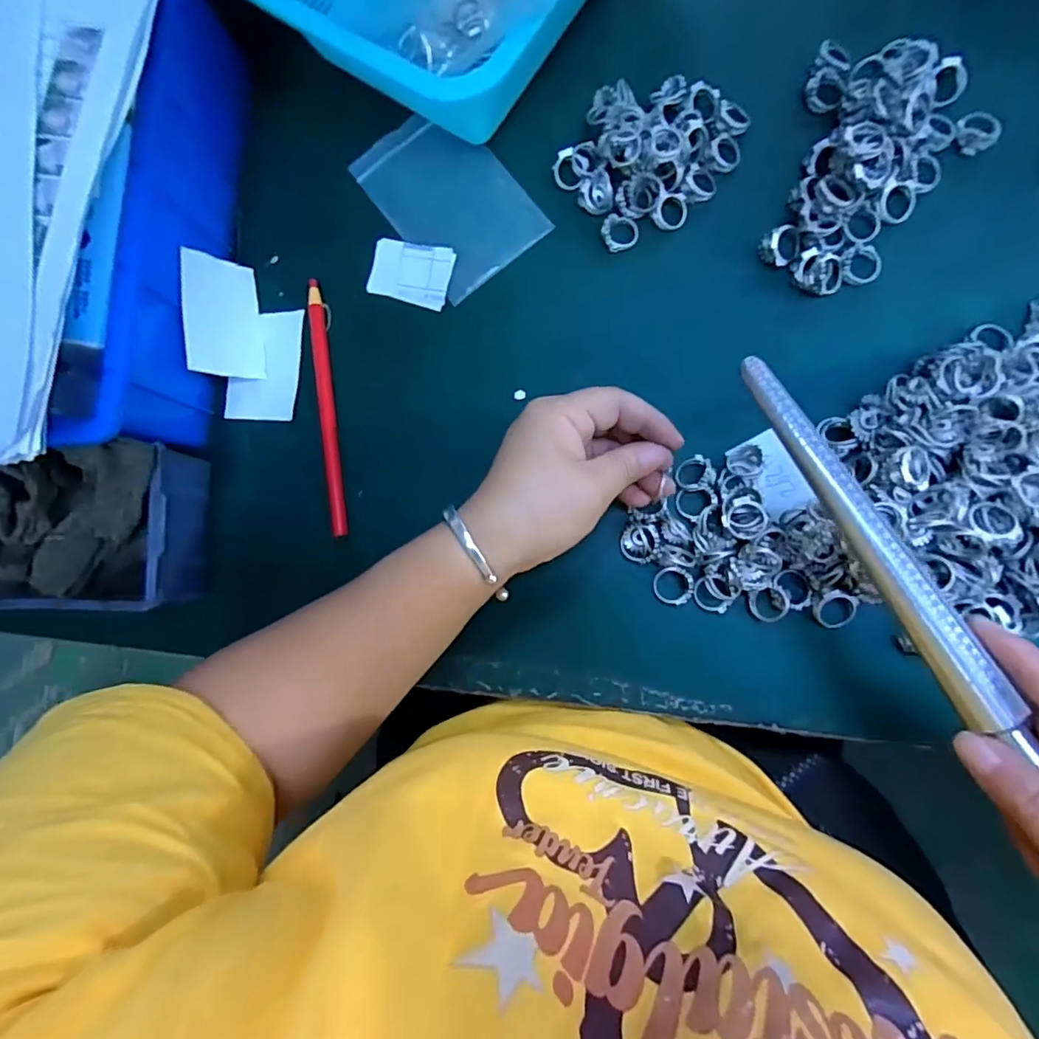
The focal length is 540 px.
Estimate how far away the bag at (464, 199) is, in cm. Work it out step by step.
Edge pixels: (396, 129), (506, 267)
Physical size across the view ≈ 11.4 cm
Size in pixels = sqrt((506 - 396)^2 + (267 - 129)^2) = 176 px
Distance = focal length * physical size / size in pixels = 540 * 11.4 / 176 = 35.0 cm
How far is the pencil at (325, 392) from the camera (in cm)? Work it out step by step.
Edge pixels: (314, 278), (340, 538)
Physical size across the view ≈ 16.8 cm
Size in pixels = sqrt((340 - 314)^2 + (538 - 278)^2) = 261 px
Distance = focal length * physical size / size in pixels = 540 * 16.8 / 261 = 34.8 cm
